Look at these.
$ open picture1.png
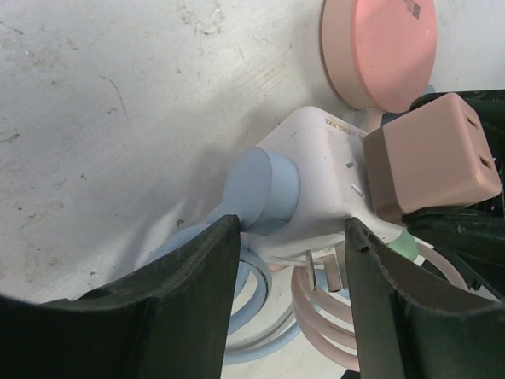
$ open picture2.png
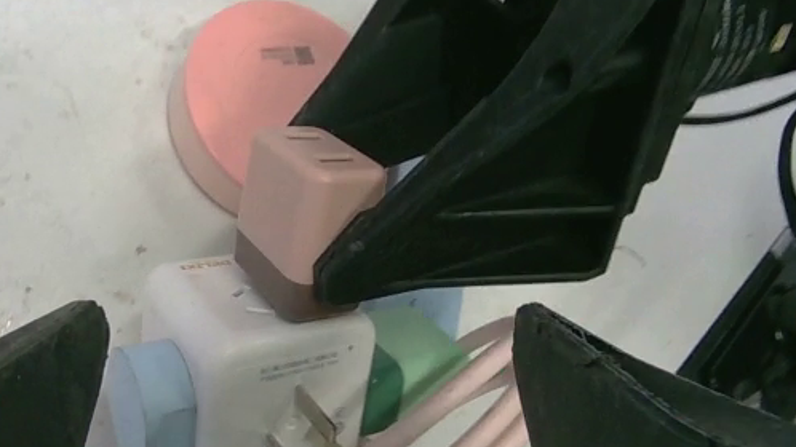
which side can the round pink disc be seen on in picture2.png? left
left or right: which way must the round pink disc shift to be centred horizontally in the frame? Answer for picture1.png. left
